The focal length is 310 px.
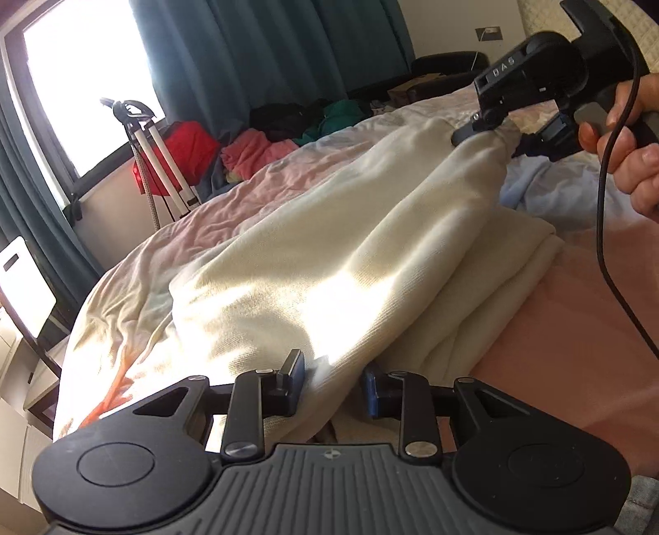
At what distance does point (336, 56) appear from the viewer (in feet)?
4.628

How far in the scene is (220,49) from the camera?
113.1 centimetres

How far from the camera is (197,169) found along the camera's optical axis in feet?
3.816

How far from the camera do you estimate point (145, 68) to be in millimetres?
1096

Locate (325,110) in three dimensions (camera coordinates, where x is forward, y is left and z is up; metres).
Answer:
(1.217, 0.023, 0.780)

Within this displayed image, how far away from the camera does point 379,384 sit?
100 millimetres

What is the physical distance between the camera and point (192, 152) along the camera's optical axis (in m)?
1.111

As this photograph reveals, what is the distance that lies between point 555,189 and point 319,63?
1.611 metres

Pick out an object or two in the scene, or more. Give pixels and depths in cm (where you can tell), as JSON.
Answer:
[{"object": "window", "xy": [78, 95]}, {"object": "cream garment", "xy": [330, 284]}, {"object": "teal curtains", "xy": [255, 54], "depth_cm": 124.3}]

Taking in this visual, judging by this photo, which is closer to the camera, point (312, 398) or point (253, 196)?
point (312, 398)

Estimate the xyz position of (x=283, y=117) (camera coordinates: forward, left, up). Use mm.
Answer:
(1266, 217, 780)

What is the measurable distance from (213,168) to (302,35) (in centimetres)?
91.0

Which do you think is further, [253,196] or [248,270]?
[253,196]

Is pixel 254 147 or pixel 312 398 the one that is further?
pixel 254 147

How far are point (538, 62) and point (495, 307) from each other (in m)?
0.165

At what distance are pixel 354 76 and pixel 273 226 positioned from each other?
1.785m

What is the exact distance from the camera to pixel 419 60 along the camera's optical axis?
1541mm

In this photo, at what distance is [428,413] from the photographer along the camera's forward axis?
7.5cm
